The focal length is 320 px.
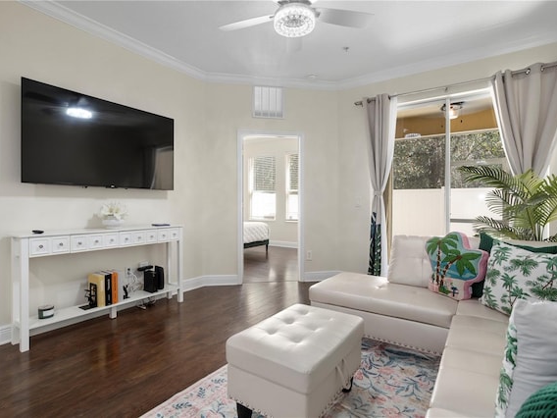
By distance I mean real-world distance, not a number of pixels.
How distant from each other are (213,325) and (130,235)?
4.13 feet

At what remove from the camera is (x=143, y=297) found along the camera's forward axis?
341 centimetres

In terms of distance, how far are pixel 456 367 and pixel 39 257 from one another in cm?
329

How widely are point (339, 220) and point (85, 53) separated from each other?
3943mm

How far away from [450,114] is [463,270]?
254 centimetres

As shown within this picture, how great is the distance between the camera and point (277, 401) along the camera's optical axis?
155cm

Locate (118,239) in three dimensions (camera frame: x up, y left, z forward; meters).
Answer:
(-0.31, 1.61, 3.10)

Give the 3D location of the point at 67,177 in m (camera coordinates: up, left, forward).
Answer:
(0.30, 2.00, 2.89)

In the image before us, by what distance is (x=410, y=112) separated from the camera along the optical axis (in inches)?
180

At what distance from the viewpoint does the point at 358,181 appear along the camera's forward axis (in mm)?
4895

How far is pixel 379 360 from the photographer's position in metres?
2.46

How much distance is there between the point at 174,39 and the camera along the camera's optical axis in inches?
140

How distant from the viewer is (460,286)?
2.56 m

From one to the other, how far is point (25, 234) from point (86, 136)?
106cm

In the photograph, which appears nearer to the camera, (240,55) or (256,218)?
(240,55)

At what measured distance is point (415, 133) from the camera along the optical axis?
4528 millimetres

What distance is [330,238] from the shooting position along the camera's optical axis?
16.6ft

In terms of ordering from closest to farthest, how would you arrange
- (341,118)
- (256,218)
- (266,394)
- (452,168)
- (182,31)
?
1. (266,394)
2. (182,31)
3. (452,168)
4. (341,118)
5. (256,218)

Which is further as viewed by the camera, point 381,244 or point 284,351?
point 381,244

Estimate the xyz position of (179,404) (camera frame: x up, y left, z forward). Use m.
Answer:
(-1.17, 0.59, 1.86)

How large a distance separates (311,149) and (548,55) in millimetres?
2915

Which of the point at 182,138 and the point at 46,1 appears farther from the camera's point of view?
the point at 182,138

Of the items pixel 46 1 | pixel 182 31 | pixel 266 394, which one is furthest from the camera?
pixel 182 31
